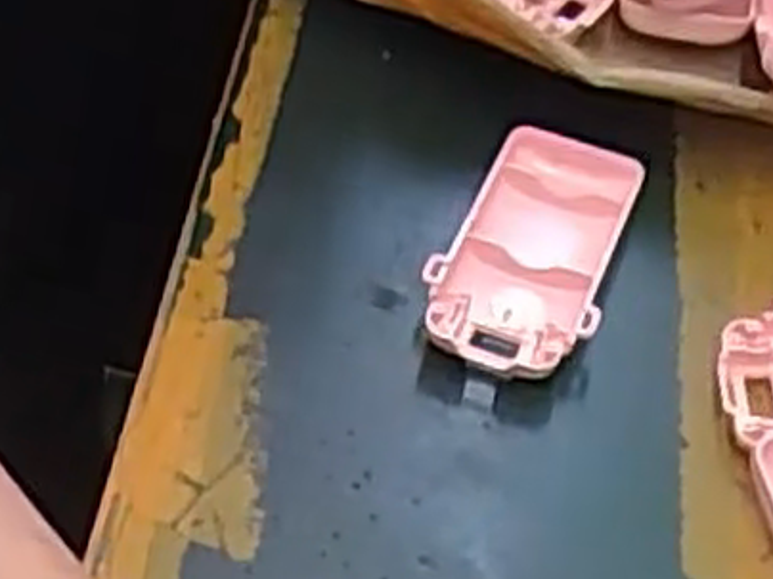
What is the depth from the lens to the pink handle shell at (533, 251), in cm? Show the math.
Edge pixels: (562, 135), (485, 372)
Actual size across the view ≈ 7.6 cm
Apparent size = sqrt((562 - 485)^2 + (372 - 135)^2) = 249 px
Focal length ≈ 1470 px
Depth = focal length * actual size / apparent size = 1470 * 7.6 / 249 = 44.9 cm
